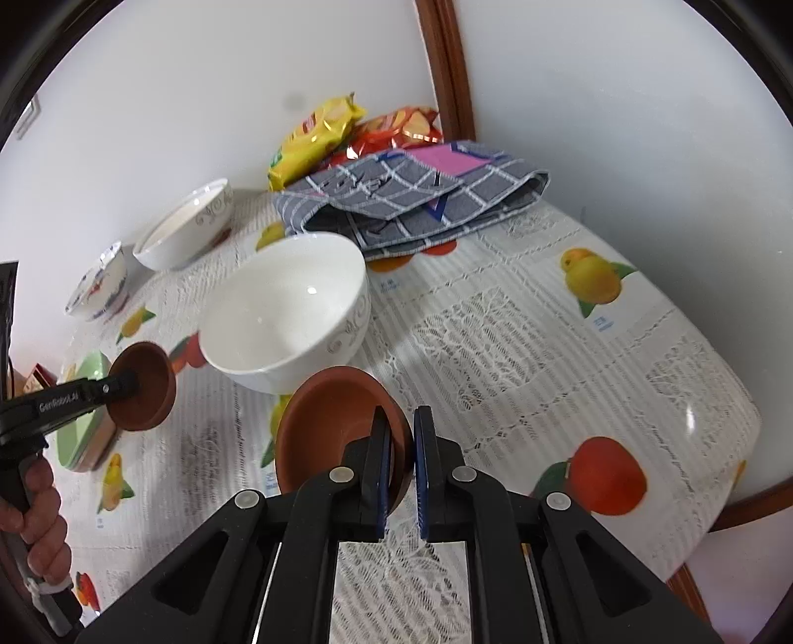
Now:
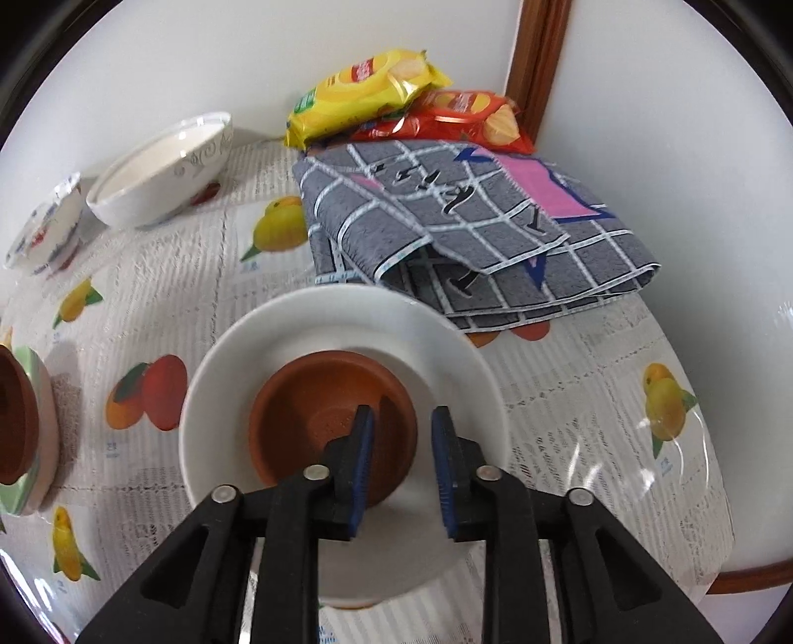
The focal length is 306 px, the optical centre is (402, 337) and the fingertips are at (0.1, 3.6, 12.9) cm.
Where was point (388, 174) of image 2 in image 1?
[331, 186]
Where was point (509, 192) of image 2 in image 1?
[417, 170]
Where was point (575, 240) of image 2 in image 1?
[471, 182]
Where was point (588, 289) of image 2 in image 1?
[479, 208]
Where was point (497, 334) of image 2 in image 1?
[411, 256]
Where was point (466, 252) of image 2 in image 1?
[375, 211]
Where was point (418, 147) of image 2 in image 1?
[352, 164]
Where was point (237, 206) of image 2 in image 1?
[244, 237]
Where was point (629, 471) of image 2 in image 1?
[551, 329]
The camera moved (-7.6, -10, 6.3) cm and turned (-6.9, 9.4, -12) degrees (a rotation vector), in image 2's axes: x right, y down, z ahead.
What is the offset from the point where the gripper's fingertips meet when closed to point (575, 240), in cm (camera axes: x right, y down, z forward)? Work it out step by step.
Same point in image 1: (471, 182)
Lens distortion: too large to triangulate
Depth by eye ≈ 20.3 cm
Right of the camera ≈ 13.5 cm
Down from the camera ≈ -7.7 cm
Offset = (right, down, depth) - fingertips = (13.5, -7.7, 20.3) - (0.1, 3.6, 12.9) = (13.4, -11.3, 7.4) cm
Between the fingers? no
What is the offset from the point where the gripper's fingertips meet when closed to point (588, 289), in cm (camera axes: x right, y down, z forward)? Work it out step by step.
Same point in image 1: (479, 208)
Lens distortion: too large to triangulate
Depth by eye ≈ 18.5 cm
Right of the camera ≈ 13.1 cm
Down from the camera ≈ -3.4 cm
Offset = (right, down, depth) - fingertips = (13.1, -3.4, 18.5) - (0.1, 3.6, 12.9) = (13.0, -7.0, 5.6) cm
Between the fingers? no
